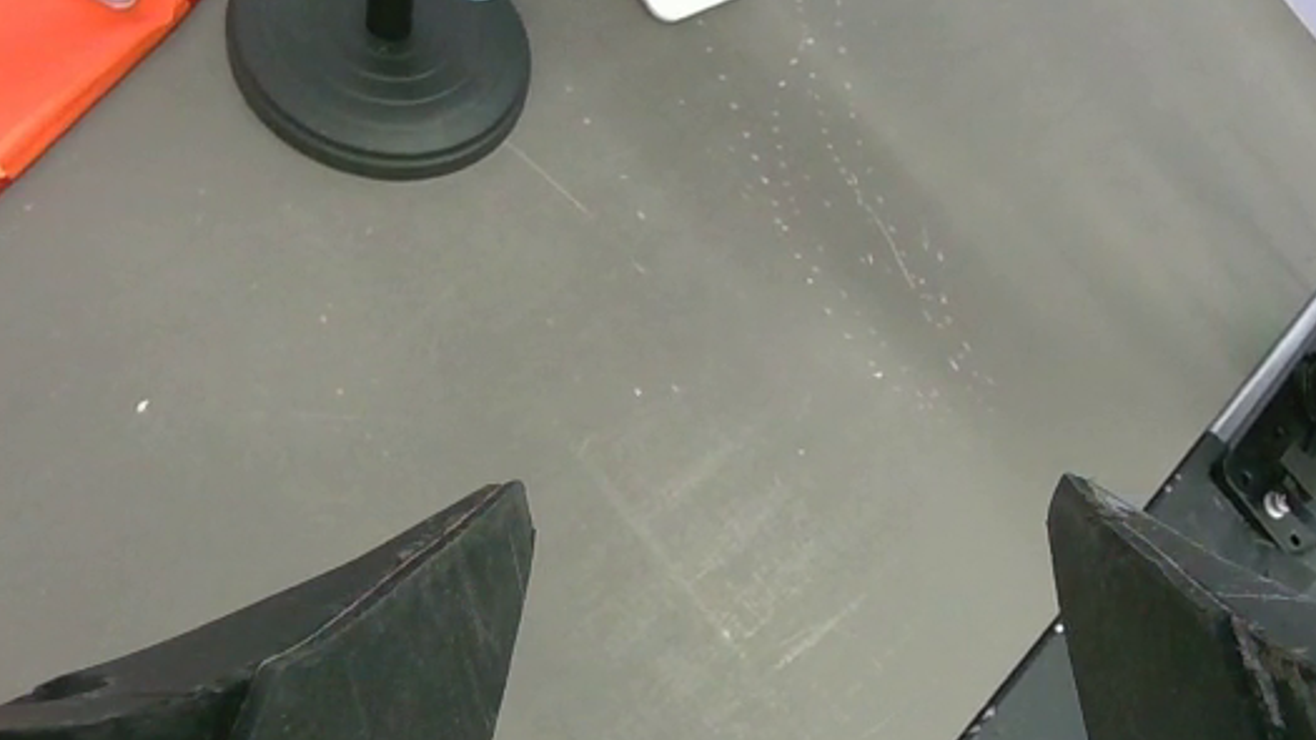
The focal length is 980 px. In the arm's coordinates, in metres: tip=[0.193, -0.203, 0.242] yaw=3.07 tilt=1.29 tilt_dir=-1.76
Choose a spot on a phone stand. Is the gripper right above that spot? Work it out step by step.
Phone stand: at (384, 76)
Going straight down, the gripper lands at: (544, 665)
Offset right in the picture ~ -0.086 m
Offset up in the picture ~ 0.208 m
Picture right, in the arm's axes = (cos(yaw), sin(yaw)) = (cos(3.07), sin(3.07)) = (-0.997, 0.072)
Picture up, in the arm's axes = (-sin(yaw), cos(yaw)) = (-0.072, -0.997)
Move = offset right * picture right + offset up * picture up = -0.086 * (-0.997, 0.072) + 0.208 * (-0.072, -0.997) = (0.071, -0.214) m
Target = tip + move = (0.193, -0.203) + (0.071, -0.214) = (0.264, -0.417) m
Length of the move = sqrt(0.071**2 + (-0.214)**2) = 0.225 m
Lined up (within 0.02 m)? 0.225 >= 0.02, so no
